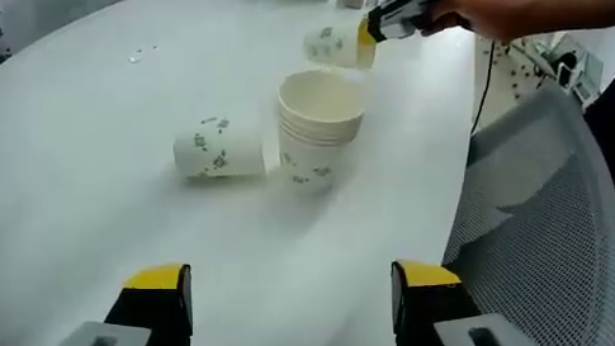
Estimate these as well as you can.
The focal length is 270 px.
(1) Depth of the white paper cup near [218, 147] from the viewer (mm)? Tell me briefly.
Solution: Close to 240 mm.
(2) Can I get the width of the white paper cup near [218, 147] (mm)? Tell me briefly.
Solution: Probably around 57 mm.
